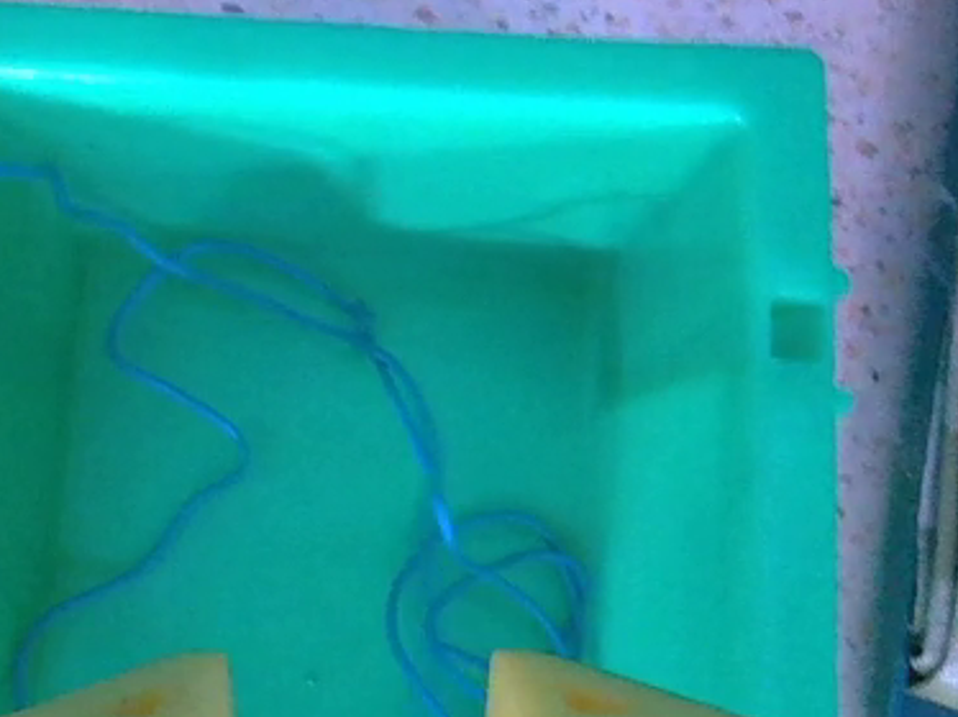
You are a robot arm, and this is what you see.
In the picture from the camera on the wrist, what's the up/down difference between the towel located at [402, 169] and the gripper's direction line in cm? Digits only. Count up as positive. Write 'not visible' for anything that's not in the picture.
not visible

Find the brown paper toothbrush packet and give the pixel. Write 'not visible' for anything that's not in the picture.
not visible

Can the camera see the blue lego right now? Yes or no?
no

